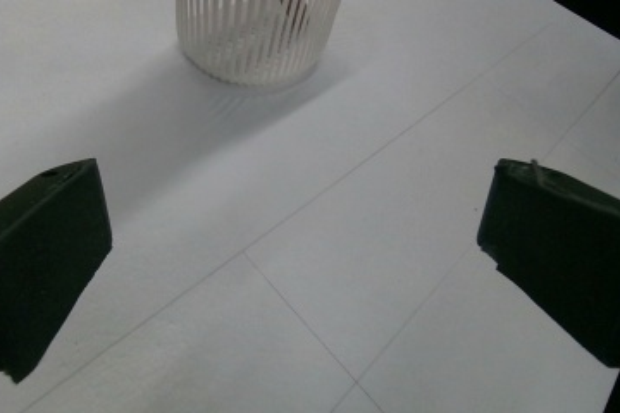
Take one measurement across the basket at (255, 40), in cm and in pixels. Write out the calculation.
Physical span ≈ 11.2 cm
Opposite edges: (179, 43), (326, 43)
Span in pixels = 326 − 179 = 147 px
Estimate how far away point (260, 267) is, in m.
0.215
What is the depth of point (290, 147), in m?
0.266
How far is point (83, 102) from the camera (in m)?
0.250
